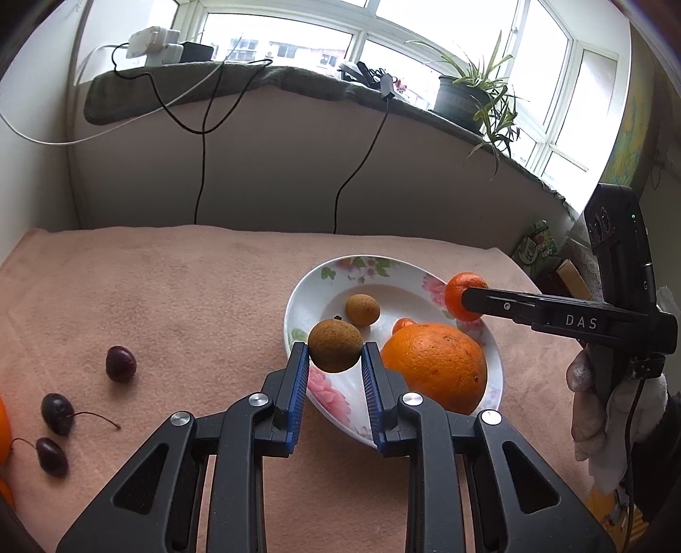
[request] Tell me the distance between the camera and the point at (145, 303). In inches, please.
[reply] 6.6in
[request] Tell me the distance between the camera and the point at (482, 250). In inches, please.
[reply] 17.0in
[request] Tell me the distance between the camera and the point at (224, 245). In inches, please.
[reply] 9.8in
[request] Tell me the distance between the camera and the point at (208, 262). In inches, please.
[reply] 8.8in
